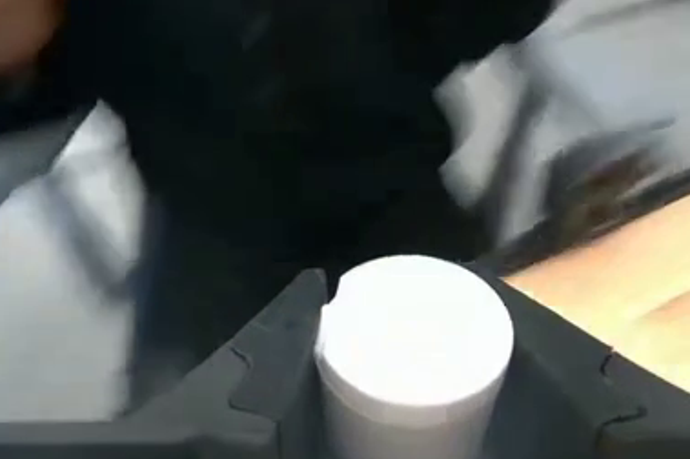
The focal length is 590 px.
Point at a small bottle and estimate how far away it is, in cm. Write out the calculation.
Pixel: (410, 376)
Edge pixels: (316, 343), (495, 398)
Apparent size = √((495 - 316)² + (398 - 343)²) = 187 px
Real size ≈ 2.3 cm
Depth = focal length × real size / apparent size = 590 × 2.3 / 187 = 7.3 cm
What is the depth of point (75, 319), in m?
1.43
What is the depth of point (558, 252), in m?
0.34
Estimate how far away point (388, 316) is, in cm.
8.0
